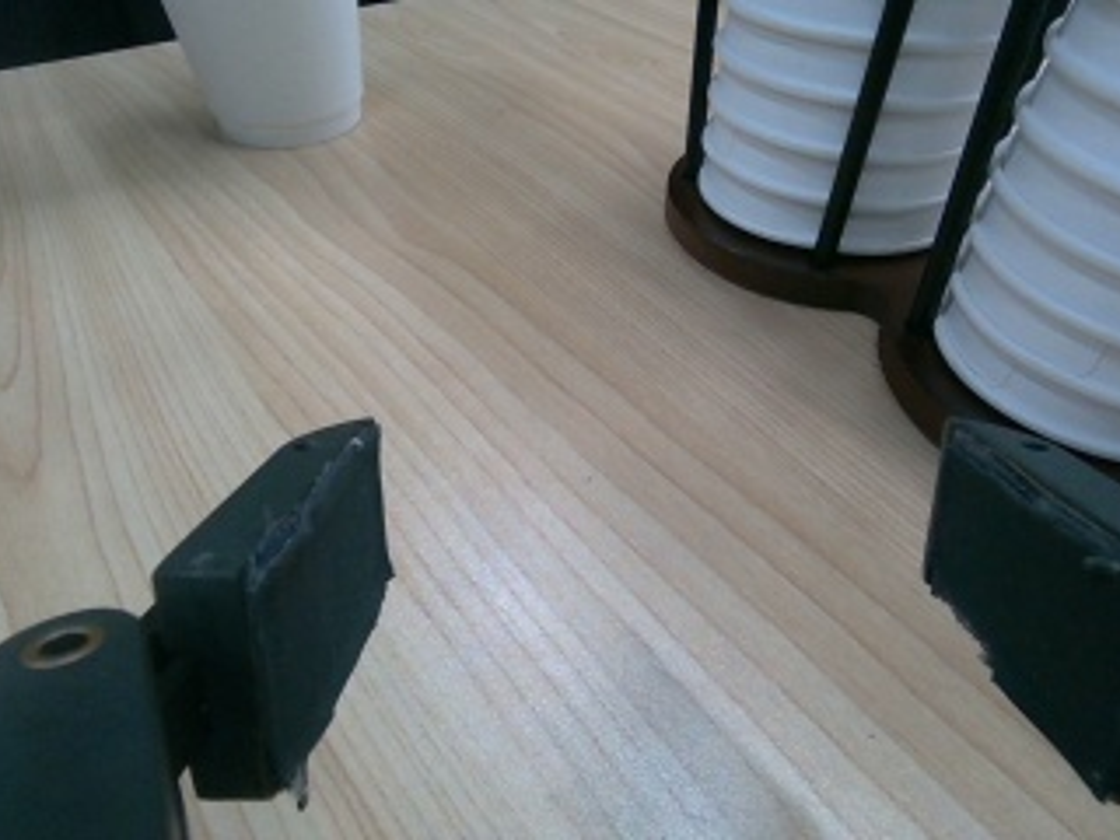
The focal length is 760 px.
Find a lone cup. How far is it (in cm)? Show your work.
Location: (278, 68)
Endpoints: (197, 75), (362, 75)
Size in pixels = 362 - 197 = 165 px
Actual size ≈ 6.1 cm
Depth = focal length × actual size / size in pixels = 760 × 6.1 / 165 = 28.1 cm
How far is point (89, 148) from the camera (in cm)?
30.4
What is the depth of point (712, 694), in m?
0.142
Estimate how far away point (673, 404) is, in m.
0.200
